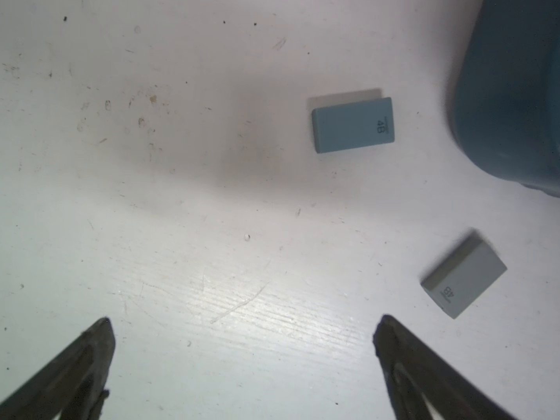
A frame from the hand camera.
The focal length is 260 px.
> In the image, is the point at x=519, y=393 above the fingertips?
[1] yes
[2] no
2
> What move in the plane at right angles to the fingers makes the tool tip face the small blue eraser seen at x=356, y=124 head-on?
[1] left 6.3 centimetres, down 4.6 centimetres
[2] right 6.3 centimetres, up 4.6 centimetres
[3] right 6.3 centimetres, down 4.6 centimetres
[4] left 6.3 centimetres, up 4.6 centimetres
2
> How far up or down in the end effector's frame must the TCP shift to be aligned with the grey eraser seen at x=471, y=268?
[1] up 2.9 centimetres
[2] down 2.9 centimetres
2
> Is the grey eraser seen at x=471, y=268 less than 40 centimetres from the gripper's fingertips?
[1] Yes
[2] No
1
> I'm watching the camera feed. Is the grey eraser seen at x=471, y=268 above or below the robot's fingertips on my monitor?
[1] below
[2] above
2
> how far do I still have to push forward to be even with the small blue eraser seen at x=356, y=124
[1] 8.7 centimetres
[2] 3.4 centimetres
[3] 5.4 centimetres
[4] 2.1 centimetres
1
